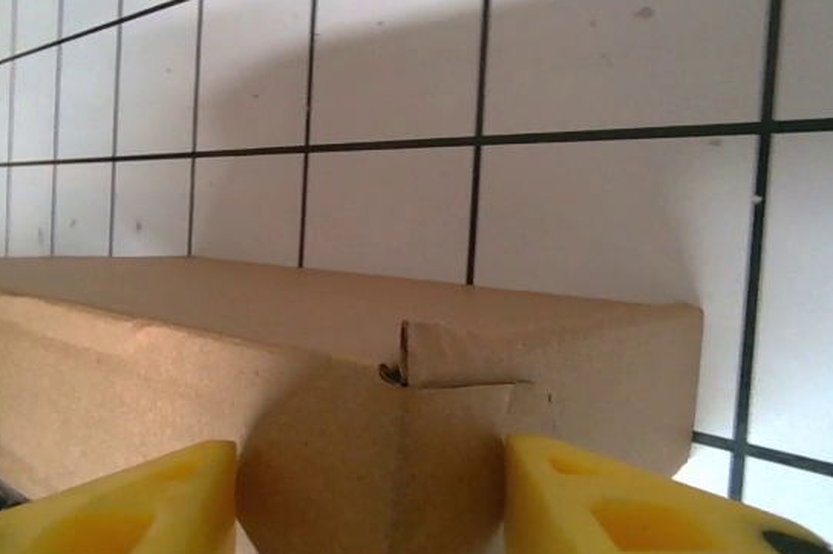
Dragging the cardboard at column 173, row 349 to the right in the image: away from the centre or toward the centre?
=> toward the centre
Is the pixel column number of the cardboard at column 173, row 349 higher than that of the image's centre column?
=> no
